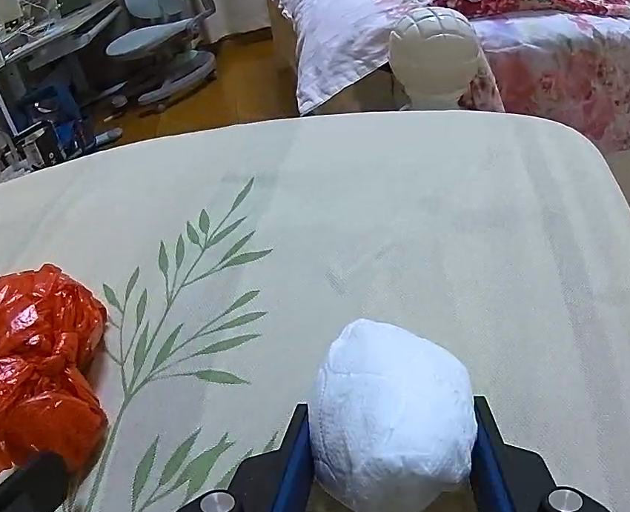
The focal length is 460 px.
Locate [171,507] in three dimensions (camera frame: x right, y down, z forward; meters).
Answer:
(-0.046, 0.073, 0.116)

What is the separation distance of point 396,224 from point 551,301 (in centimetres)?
7.0

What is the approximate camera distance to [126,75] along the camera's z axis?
93.77 inches

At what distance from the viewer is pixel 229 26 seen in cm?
254.4

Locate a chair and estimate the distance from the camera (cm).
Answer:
(161,7), 206.6 cm

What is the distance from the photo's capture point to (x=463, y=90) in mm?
438

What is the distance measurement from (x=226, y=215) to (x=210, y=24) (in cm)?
276.1

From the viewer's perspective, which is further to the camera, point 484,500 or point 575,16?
point 575,16

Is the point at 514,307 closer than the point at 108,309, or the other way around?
the point at 514,307

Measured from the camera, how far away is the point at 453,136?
9.07 inches

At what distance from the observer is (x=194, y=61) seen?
224.3cm

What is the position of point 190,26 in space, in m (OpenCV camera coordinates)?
(-0.650, -1.141, 2.006)

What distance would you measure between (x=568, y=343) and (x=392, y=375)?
75mm

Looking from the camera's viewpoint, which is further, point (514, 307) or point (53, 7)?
point (53, 7)

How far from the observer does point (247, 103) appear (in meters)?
1.927

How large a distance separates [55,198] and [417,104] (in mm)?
359

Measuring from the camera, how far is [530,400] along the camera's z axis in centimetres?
12.1

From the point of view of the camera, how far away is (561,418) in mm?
114
